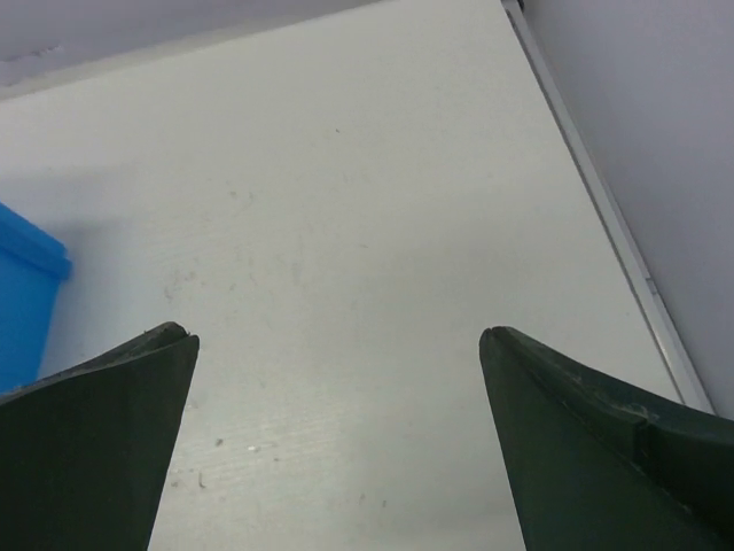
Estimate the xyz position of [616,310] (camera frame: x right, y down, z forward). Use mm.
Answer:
(178, 25, 361)

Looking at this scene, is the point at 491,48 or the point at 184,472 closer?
the point at 184,472

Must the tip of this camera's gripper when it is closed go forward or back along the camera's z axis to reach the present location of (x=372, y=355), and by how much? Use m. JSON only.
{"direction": "forward", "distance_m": 0.212}

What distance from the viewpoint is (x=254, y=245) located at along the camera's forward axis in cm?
39.6

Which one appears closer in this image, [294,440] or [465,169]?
[294,440]

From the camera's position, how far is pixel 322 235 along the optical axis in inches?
15.55

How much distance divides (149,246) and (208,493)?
0.198m

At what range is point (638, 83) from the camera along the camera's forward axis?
363 millimetres

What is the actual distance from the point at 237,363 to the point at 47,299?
0.165 metres

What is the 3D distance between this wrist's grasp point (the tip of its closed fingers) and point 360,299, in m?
0.227

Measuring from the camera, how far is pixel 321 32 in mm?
466

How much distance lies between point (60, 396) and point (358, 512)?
27.9cm

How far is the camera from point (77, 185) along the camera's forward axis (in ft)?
1.399

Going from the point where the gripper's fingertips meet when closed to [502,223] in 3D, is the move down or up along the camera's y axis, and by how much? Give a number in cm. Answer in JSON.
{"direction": "up", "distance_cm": 5.8}

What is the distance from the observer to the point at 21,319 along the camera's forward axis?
351mm

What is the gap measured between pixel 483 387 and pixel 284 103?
29.2cm

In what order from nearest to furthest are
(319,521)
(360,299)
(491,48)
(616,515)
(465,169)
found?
(616,515), (319,521), (360,299), (465,169), (491,48)

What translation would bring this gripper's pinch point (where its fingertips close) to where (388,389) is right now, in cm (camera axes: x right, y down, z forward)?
(2.4, 6.2, 20.3)

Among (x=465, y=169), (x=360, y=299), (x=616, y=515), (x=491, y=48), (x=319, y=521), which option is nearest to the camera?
(x=616, y=515)

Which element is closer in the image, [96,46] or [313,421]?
[313,421]

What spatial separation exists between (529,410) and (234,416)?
10.99 inches

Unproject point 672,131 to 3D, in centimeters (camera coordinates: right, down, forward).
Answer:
(20.4, -9.6, 33.9)

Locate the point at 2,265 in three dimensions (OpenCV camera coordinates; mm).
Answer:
(-253, -7, 332)

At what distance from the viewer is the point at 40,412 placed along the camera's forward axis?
78mm

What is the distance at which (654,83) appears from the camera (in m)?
0.344

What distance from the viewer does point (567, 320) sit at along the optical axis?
361 mm

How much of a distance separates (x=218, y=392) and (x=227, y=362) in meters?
0.022
